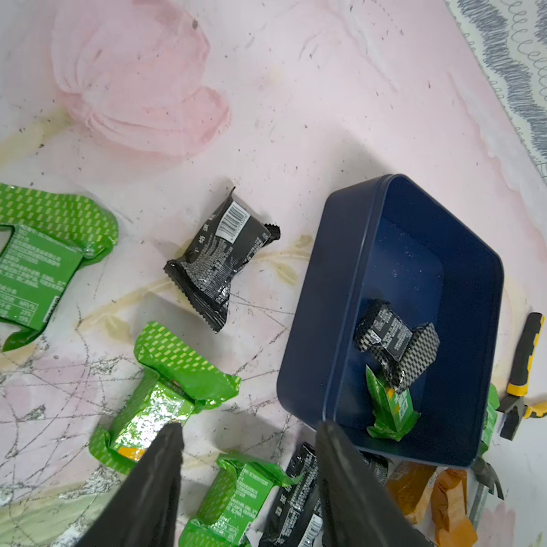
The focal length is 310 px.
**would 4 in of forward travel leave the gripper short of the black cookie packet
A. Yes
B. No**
A

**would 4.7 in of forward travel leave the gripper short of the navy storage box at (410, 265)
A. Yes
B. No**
A

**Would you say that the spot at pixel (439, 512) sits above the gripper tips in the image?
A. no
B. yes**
A

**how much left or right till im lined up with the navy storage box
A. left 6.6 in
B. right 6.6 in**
B

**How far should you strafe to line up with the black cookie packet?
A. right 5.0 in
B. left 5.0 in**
A

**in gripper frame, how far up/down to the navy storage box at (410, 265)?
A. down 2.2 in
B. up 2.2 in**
A

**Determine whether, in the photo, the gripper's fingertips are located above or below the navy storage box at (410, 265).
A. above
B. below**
B

